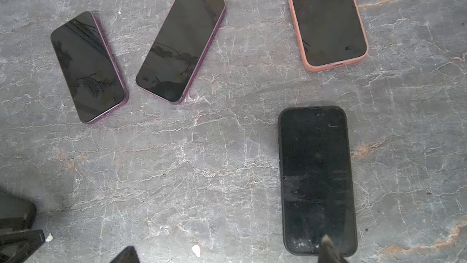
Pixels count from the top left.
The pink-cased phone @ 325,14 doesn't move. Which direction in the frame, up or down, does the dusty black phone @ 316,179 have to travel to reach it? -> up
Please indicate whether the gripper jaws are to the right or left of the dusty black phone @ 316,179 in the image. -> left
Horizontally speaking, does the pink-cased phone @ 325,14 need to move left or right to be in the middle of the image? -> left
